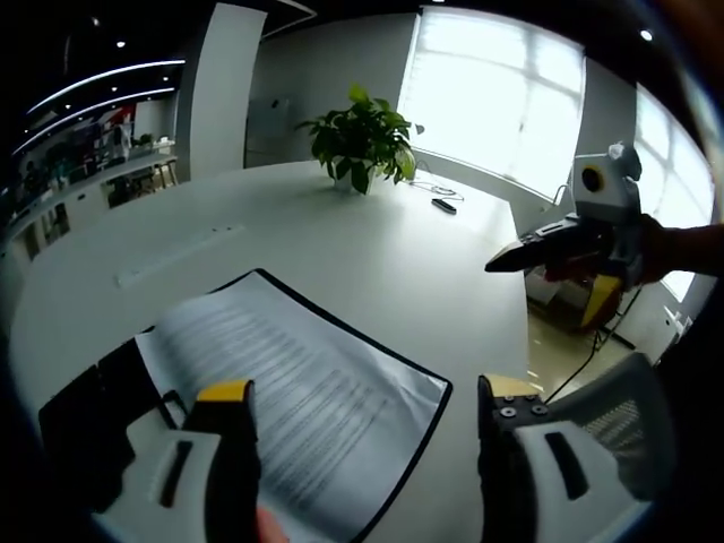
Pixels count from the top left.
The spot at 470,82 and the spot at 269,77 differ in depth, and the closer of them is the spot at 470,82.
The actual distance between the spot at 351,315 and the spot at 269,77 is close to 3.67 metres.
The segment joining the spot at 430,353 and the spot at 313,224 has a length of 0.38 metres.
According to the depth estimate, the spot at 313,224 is 0.52 metres from the camera.
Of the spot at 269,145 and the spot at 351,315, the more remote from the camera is the spot at 269,145.
